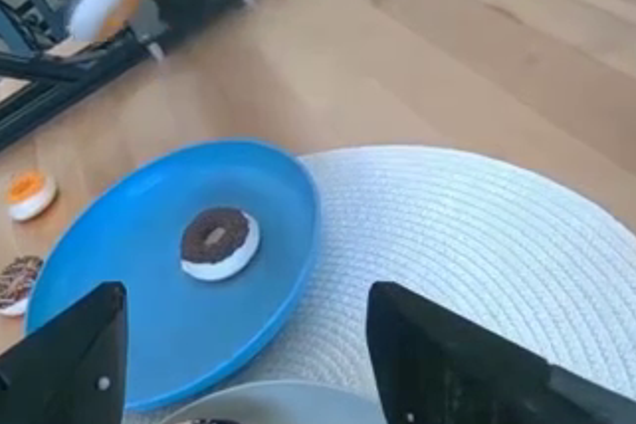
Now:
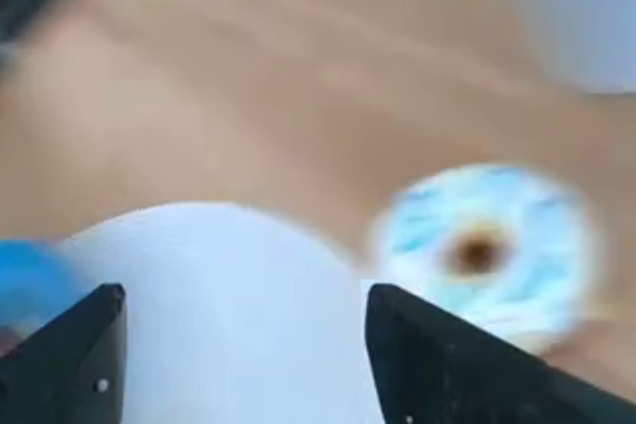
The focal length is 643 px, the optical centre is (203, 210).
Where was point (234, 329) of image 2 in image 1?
[474, 261]
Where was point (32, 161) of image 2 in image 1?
[263, 89]
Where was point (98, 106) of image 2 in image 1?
[341, 54]
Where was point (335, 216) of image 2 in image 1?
[607, 184]
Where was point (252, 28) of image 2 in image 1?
[528, 11]
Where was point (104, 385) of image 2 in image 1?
on the gripper
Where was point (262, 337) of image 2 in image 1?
[506, 273]
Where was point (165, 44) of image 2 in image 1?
[425, 12]
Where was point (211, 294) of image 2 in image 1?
[450, 227]
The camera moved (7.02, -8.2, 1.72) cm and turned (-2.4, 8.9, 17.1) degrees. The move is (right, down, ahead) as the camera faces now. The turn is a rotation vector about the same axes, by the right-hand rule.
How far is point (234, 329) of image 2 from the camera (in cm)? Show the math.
Match in image 1: (474, 261)
Lens distortion: small
Without the rotation = (474, 261) rotated by (2.4, -8.9, -17.1) degrees = (363, 169)
Parallax in y = 169 - 329 = -160 px
Pixels from centre = 169 - 210 = -41 px
Depth = (focal length * move down - pixels from centre * move ahead) / parallax = (643 * (-8.2) - (-41) * 1.72) / (-160) = (-5272.6 - (-70.52)) / (-160) = -5202.08 / (-160) = 32.5 cm
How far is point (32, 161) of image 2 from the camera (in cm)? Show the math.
Match in image 1: (263, 89)
Lens distortion: small
Without the rotation = (263, 89) rotated by (2.4, -8.9, -17.1) degrees = (122, 63)
Parallax in y = 63 - 161 = -98 px
Pixels from centre = 63 - 210 = -147 px
Depth = (focal length * move down - pixels from centre * move ahead) / parallax = (643 * (-8.2) - (-147) * 1.72) / (-98) = (-5272.6 - (-252.84)) / (-98) = -5019.76 / (-98) = 51.2 cm
